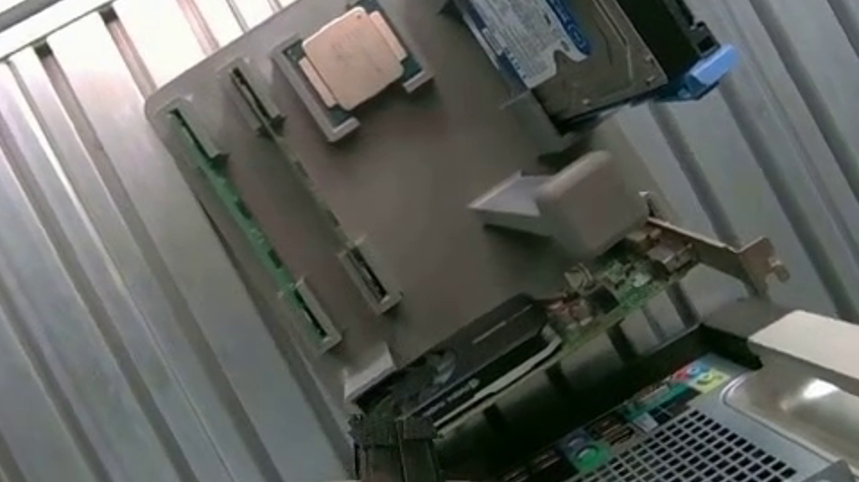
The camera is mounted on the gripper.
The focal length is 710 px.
What's the depth of the ram near x=232, y=208 in this frame? A rough figure will do. Spell it out. Write 'NOT_FOUND' for anything that's not in the picture.
Thirty-five centimetres
Find any holder and give the pixel. Write 'NOT_FOUND' for anything that's not in the picture.
x=442, y=196
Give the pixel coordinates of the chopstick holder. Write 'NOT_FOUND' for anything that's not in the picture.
NOT_FOUND
Where in the image can you see the square silver processor? Write 'NOT_FOUND' for anything that's not in the picture.
x=355, y=60
